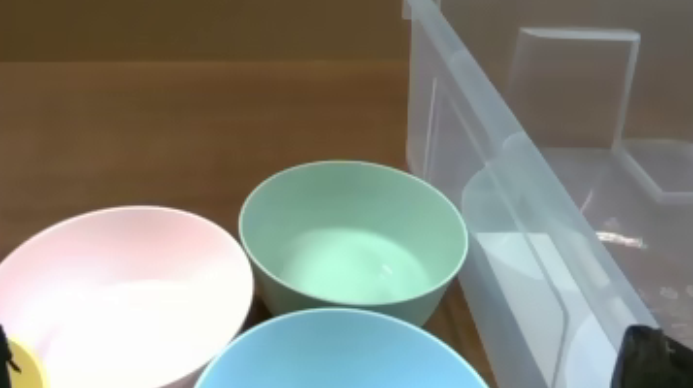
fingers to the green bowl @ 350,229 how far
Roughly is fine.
I estimate 293 millimeters.

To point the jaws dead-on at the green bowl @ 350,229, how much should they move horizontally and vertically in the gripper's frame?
Move the gripper 21 millimeters right and 151 millimeters down.

